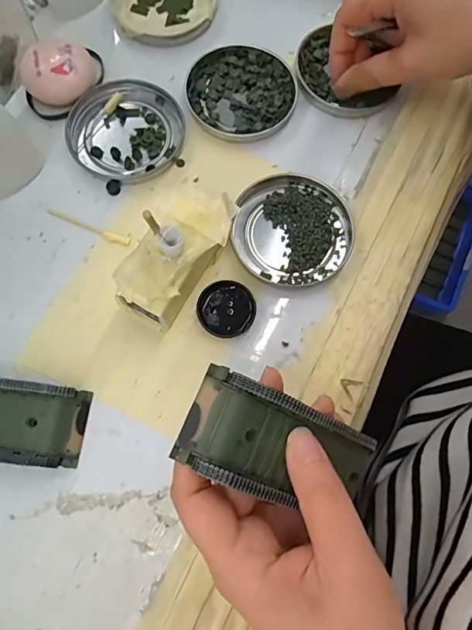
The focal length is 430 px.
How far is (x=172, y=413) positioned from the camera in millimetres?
255

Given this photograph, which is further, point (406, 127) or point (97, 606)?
point (406, 127)

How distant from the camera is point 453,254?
3.642 ft

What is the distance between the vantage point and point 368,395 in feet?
0.860

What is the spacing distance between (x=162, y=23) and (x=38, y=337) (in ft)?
0.837

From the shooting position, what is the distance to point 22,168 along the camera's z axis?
0.282m

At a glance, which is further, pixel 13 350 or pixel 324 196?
pixel 324 196

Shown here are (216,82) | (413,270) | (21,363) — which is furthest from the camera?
(216,82)

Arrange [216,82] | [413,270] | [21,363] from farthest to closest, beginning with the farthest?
[216,82] → [413,270] → [21,363]

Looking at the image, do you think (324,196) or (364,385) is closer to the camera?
(364,385)

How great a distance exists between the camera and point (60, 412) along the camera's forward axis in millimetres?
244

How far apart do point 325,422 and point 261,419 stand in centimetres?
3.1

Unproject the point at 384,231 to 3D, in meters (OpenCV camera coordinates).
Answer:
(0.099, -0.056, 0.290)

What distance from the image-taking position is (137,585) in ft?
0.760

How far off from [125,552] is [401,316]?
214mm

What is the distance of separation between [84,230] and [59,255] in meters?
0.023

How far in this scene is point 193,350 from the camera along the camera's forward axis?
0.877 feet

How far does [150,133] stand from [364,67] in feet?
0.500

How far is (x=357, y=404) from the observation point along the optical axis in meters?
0.260

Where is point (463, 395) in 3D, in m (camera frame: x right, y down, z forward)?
(0.204, 0.072, 0.390)

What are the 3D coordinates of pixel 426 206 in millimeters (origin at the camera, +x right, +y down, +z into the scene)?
(132, -75, 301)

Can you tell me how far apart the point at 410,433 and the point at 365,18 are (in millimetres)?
308

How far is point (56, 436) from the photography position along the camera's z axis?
0.784ft
